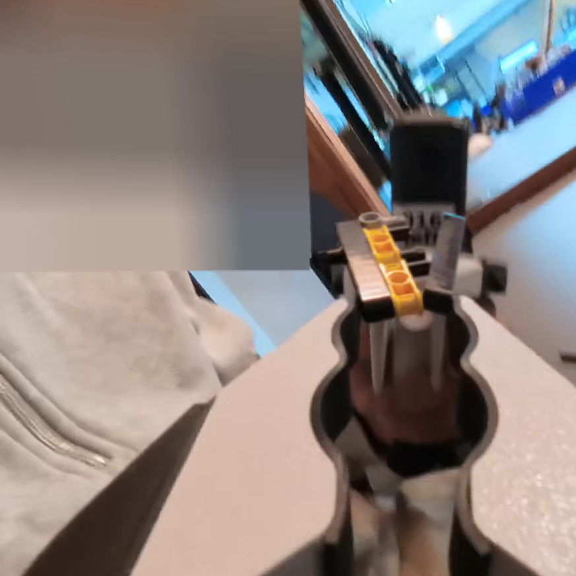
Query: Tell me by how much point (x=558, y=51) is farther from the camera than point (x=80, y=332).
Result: 167.9 centimetres
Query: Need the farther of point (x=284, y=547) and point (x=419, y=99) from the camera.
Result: point (x=419, y=99)
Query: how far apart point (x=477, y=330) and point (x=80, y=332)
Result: 22.8 centimetres
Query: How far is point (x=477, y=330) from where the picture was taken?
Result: 10.7 centimetres
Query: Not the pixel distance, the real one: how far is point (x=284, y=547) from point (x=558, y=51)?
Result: 237.3 centimetres
